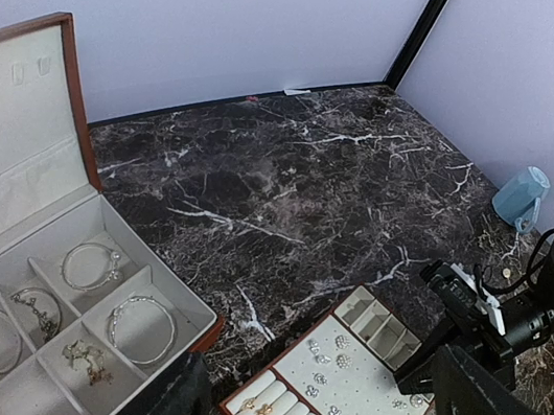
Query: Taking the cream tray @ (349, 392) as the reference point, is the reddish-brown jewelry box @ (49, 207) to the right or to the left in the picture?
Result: left
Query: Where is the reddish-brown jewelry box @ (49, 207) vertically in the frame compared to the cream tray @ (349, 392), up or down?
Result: up
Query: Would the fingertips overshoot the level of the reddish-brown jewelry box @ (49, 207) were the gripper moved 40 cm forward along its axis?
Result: yes
